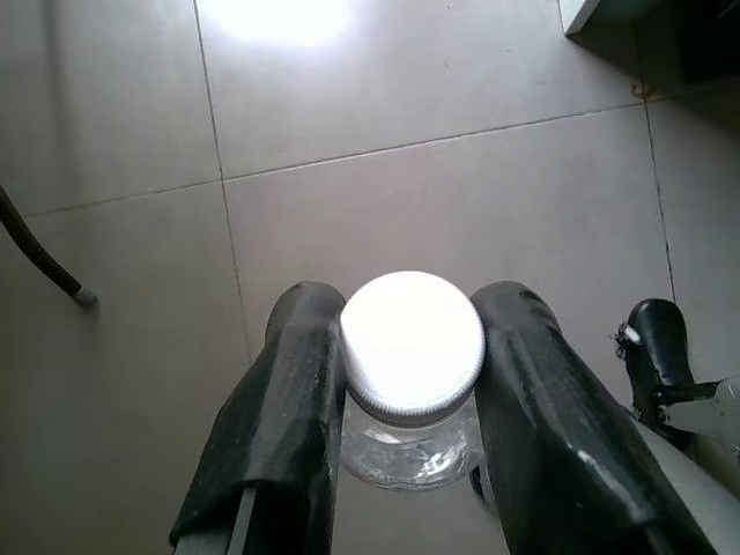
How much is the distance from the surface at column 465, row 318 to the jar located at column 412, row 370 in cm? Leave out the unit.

1.4

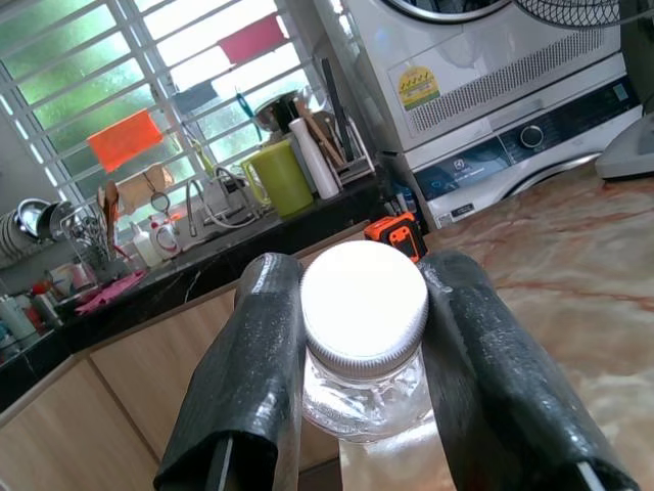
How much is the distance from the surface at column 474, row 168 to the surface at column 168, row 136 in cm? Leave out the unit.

109.9

